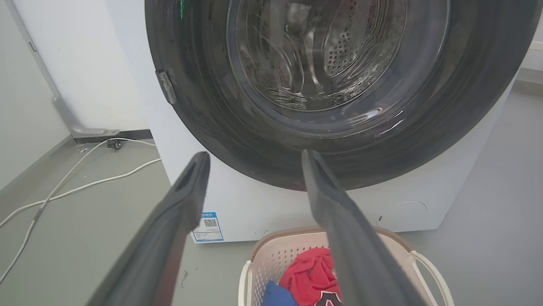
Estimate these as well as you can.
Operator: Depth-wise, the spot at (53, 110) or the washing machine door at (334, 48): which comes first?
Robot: The washing machine door at (334, 48).
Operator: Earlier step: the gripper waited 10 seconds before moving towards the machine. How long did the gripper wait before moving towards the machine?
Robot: It waited 10 seconds.
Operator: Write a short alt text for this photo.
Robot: A two-fingered gripper in front of a front-loading washing machine, with a basket of clothes below.
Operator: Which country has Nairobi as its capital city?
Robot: Nairobi is the capital of Kenya.
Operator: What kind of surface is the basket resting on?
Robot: It is resting on a smooth grey floor.
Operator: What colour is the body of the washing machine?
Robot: White
